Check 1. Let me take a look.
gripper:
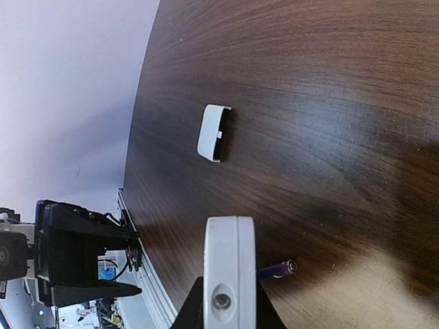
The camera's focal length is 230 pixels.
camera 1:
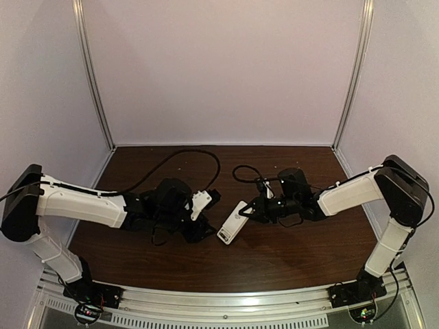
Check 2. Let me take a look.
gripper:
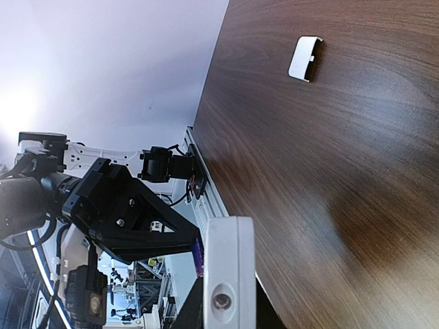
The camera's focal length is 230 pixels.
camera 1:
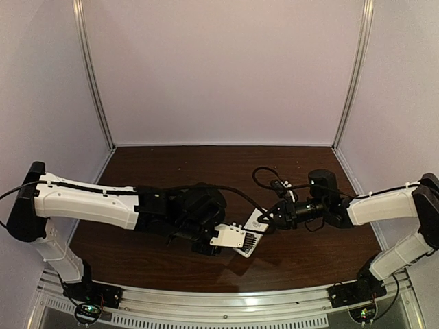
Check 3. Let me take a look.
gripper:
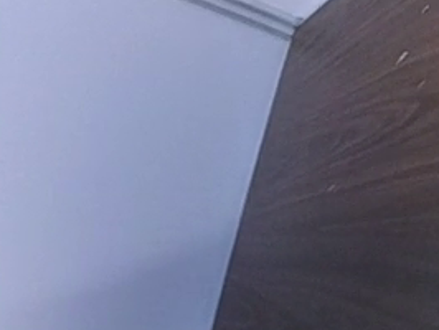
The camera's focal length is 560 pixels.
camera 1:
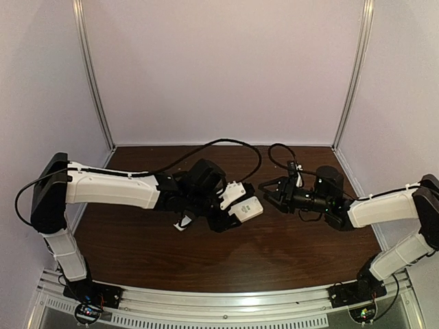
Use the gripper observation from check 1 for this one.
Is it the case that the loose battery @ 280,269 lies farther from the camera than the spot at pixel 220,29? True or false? false
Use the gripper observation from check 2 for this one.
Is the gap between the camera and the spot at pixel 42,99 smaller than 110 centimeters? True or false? true
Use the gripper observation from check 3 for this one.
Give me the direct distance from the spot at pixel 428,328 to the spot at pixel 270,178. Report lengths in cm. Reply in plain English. 41.2 centimeters
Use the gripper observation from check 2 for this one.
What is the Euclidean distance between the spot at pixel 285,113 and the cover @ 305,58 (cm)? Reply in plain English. approx 7.6 centimeters
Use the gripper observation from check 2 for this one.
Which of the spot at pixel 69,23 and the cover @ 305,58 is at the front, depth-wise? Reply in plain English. The cover @ 305,58 is closer.
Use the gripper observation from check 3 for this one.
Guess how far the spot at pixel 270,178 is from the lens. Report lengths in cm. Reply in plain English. It's 71.1 centimeters away.
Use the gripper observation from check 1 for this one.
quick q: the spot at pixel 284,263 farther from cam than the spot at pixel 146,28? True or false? false
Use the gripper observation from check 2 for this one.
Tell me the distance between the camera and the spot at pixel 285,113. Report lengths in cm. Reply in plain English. Somewhere near 28.5 centimeters.
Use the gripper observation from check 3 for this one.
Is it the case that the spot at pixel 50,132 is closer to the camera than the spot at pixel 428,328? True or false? false
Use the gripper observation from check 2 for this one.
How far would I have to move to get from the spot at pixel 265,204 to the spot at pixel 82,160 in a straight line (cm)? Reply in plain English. Straight line: 40.9 centimeters.
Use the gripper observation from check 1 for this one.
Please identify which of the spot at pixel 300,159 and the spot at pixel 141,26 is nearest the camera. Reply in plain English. I'd say the spot at pixel 300,159.
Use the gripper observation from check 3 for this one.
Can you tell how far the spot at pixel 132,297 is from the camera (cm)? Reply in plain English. About 77.6 centimeters.
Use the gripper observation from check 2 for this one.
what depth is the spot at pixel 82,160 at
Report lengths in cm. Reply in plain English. Around 46.1 centimeters.
